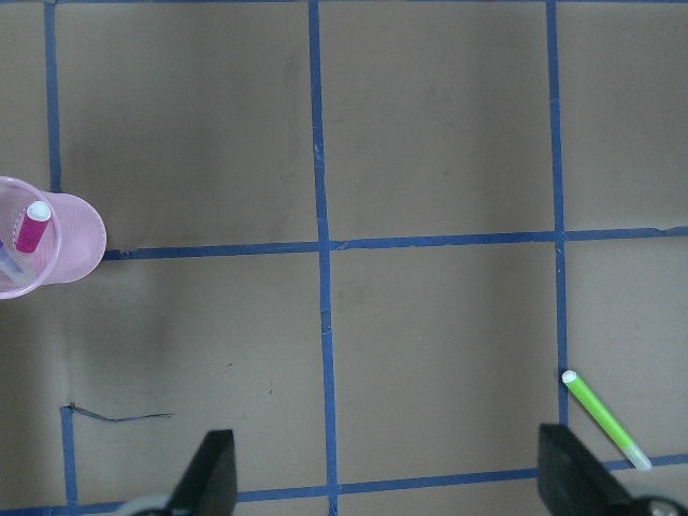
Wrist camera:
the surface at column 120, row 31 depth (centimetres)	46.3
the surface at column 430, row 156 depth value (centimetres)	49.1
d(the surface at column 120, row 31, the surface at column 427, row 435) (centimetres)	48.5
